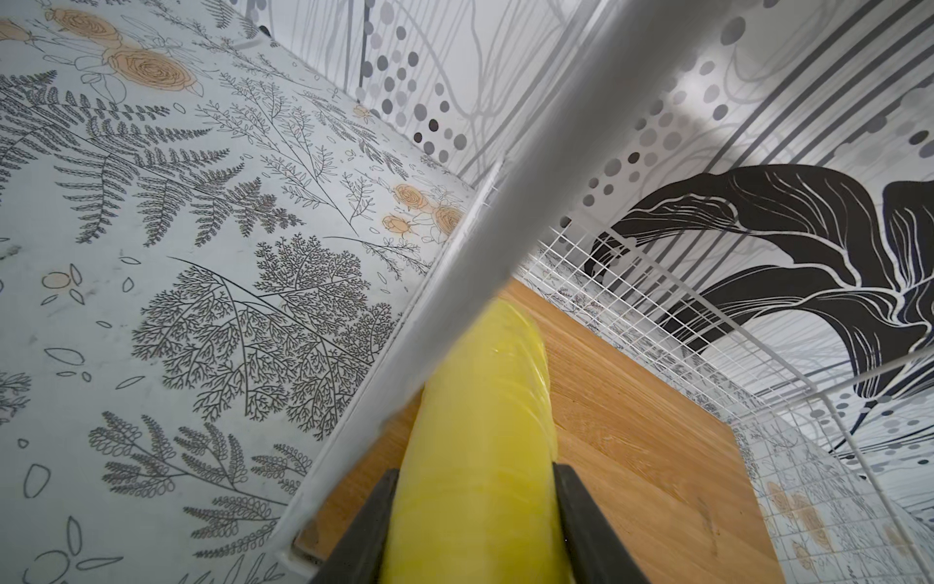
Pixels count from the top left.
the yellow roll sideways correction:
0.6 cm to the left
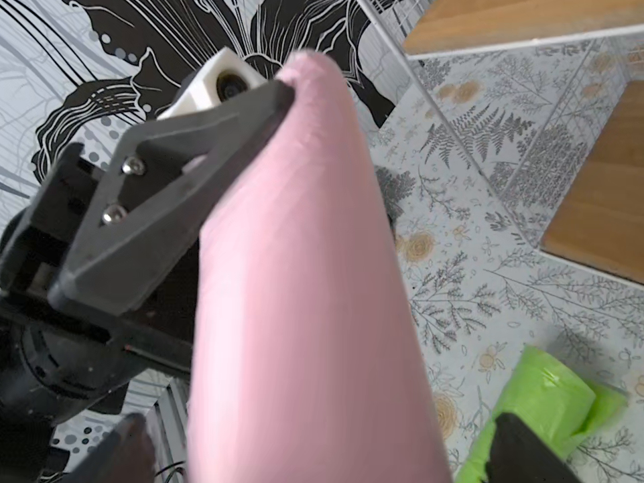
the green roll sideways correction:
16.6 cm to the right
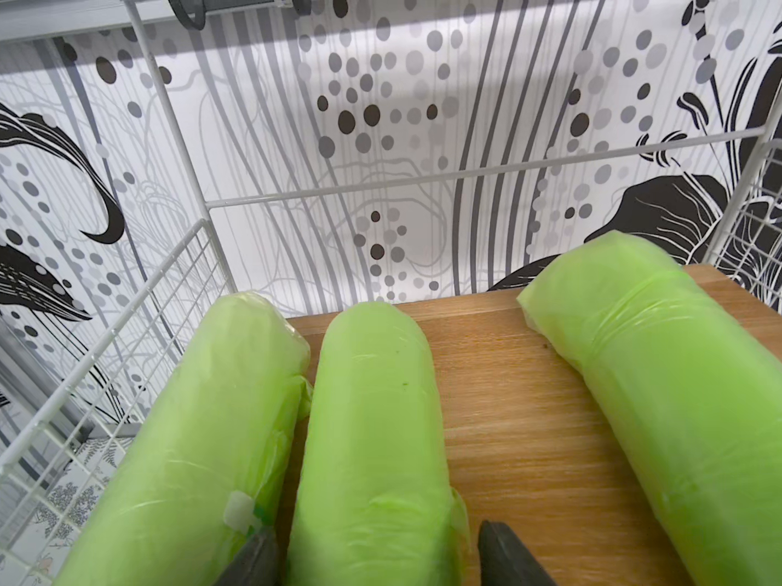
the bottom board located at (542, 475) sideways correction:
6.4 cm to the right
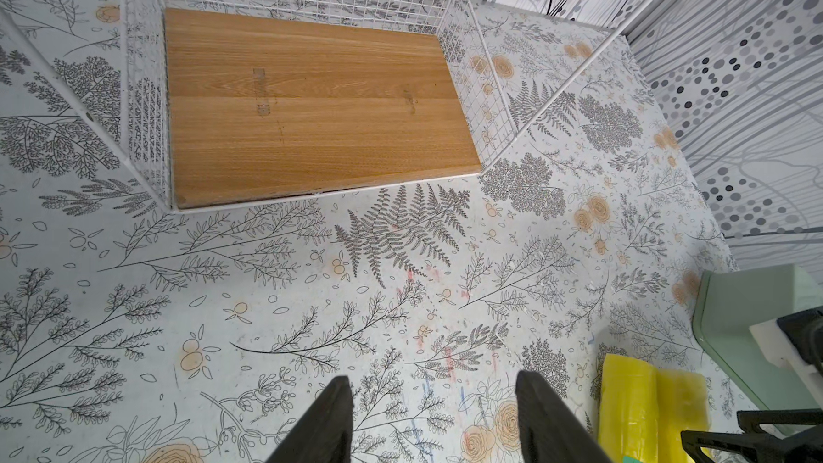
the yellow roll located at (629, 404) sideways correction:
19.1 cm to the right
